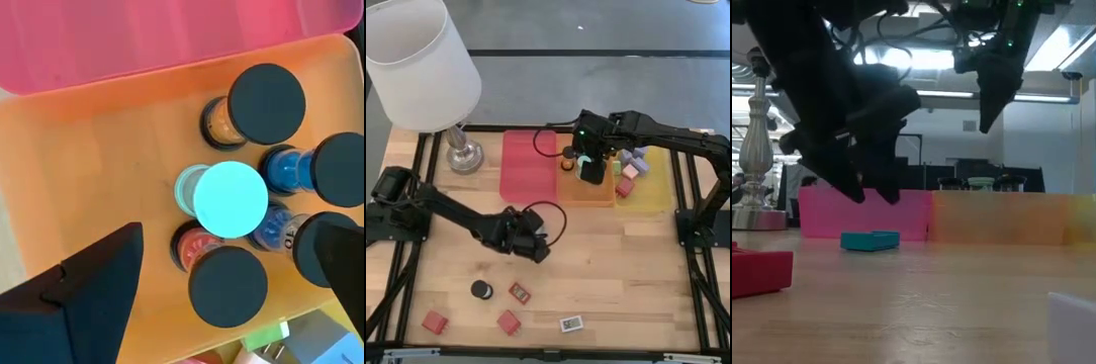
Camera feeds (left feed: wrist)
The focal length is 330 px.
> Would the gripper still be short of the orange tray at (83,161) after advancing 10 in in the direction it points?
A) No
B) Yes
A
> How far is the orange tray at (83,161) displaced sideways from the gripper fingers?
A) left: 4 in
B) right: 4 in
A
